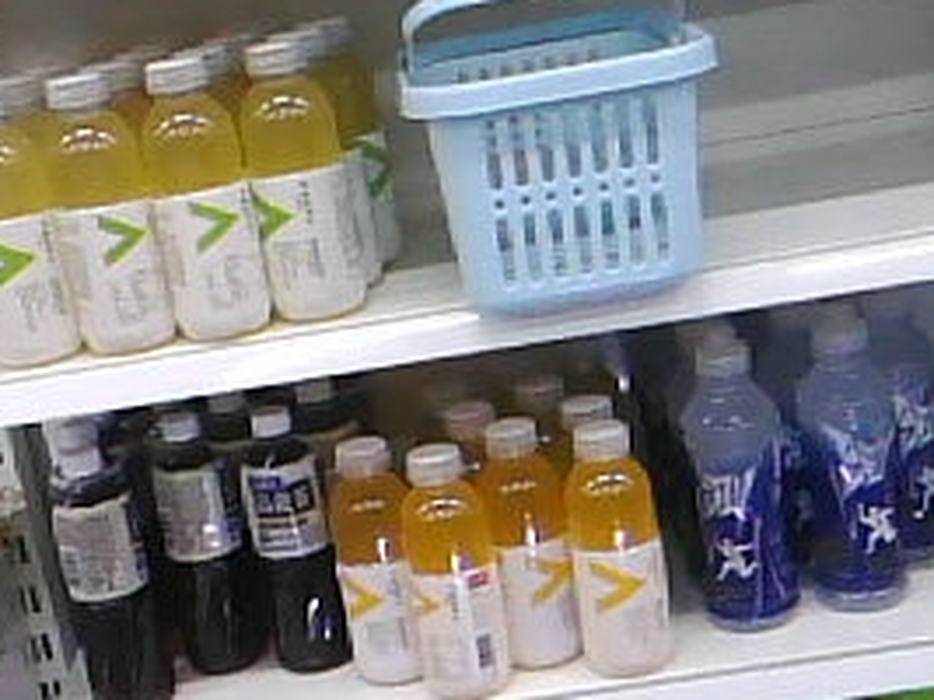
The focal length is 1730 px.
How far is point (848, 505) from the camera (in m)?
1.268
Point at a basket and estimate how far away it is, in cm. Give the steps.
Position in the image: (561, 120)
Edge pixels: (436, 161), (694, 114)
Span in pixels = √((694 - 436)² + (161 - 114)²) = 262 px
Actual span ≈ 16.1 cm
Distance from the camera = focal length × actual span / span in pixels = 1730 × 16.1 / 262 = 106.3 cm
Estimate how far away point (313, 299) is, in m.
1.155
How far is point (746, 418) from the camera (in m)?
1.244
